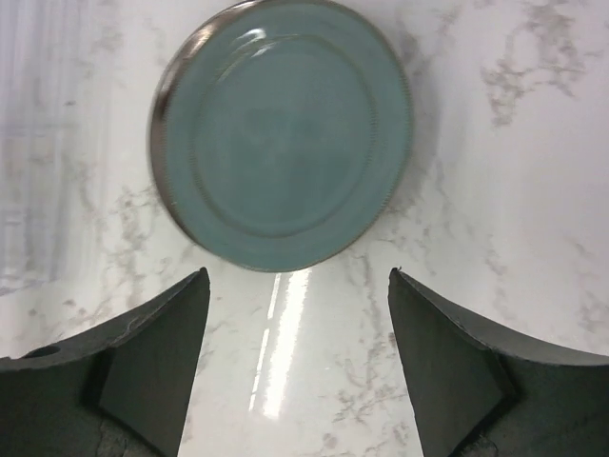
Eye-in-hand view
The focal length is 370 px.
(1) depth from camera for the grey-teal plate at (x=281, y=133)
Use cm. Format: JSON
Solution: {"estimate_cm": 31}
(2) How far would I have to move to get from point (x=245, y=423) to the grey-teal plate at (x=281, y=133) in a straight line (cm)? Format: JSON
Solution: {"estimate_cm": 27}
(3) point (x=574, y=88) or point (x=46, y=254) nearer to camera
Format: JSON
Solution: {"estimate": "point (x=574, y=88)"}
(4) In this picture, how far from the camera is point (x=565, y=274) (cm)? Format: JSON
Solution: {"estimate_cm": 26}
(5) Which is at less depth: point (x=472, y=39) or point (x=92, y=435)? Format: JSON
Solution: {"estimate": "point (x=92, y=435)"}
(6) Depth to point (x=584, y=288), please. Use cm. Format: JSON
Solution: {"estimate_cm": 26}
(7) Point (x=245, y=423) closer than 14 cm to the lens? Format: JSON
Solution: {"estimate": false}
